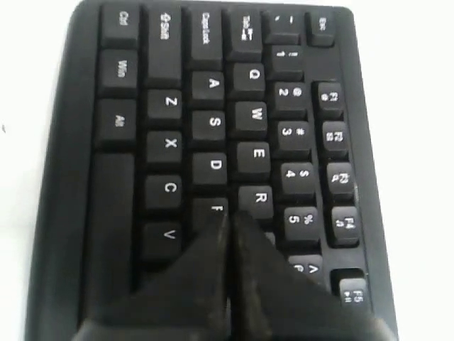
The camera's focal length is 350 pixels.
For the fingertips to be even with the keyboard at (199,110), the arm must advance 51 millimetres.
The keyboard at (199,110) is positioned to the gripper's left.
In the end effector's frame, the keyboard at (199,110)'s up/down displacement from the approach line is 38 millimetres up.
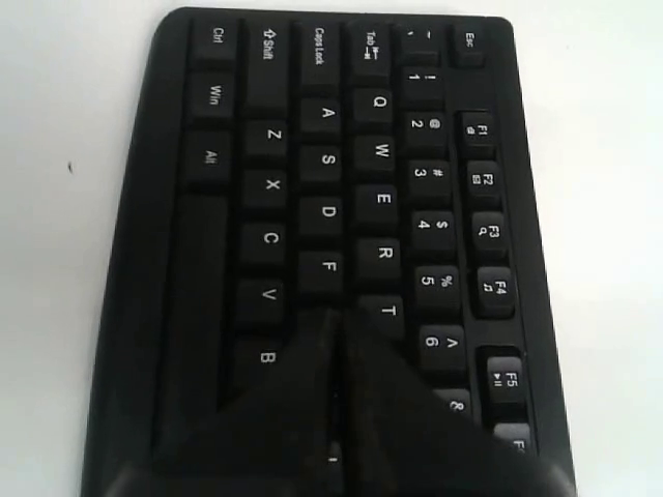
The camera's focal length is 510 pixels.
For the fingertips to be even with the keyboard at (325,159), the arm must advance 73 millimetres.
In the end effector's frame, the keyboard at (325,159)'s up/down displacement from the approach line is 34 millimetres up.
